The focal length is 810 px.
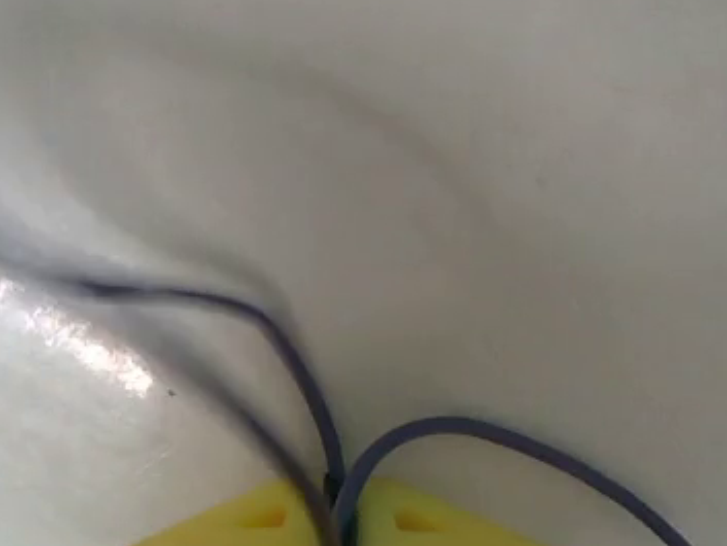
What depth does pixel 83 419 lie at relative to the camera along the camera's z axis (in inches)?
3.69

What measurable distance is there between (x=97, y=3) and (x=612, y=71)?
54 millimetres

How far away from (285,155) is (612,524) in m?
0.057

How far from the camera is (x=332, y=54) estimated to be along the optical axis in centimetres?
8.3

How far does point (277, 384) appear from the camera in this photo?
9.2 cm

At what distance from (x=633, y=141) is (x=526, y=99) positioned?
0.012 metres

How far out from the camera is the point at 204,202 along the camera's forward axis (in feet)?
0.285

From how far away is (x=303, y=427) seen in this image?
0.093 m

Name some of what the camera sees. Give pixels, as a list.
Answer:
- loose cable (513, 444)

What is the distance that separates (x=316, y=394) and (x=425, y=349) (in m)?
0.013

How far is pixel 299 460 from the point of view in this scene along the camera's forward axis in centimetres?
9.5

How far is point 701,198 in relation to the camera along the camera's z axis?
0.283 ft

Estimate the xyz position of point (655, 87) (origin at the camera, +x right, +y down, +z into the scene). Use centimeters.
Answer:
(3.0, -1.9, 8.3)

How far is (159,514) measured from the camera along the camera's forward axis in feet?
0.317

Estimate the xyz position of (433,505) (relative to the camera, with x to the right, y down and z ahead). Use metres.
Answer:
(0.007, 0.024, 0.084)
